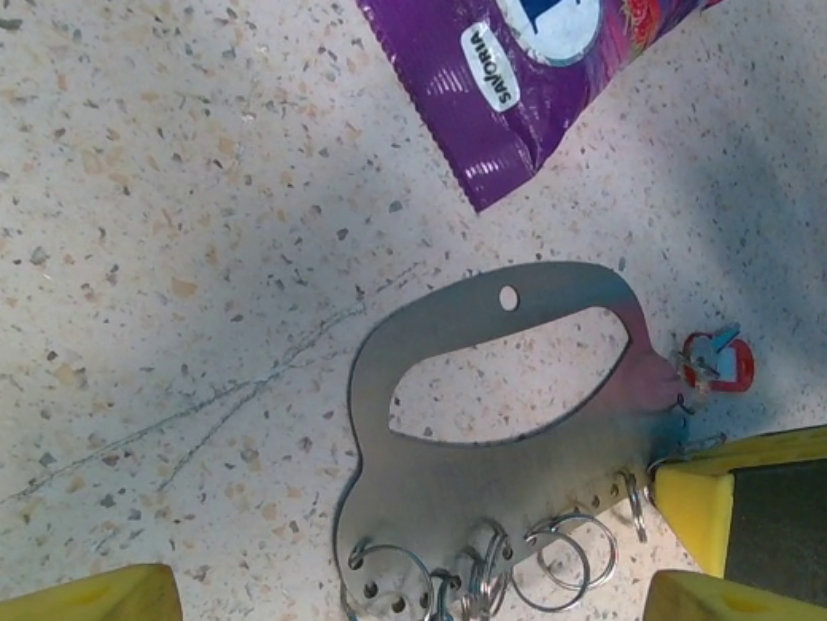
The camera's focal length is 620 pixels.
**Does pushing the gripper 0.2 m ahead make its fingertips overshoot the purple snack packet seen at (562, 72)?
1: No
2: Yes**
2

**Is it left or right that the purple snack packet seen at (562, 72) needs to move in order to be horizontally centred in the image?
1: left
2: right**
1

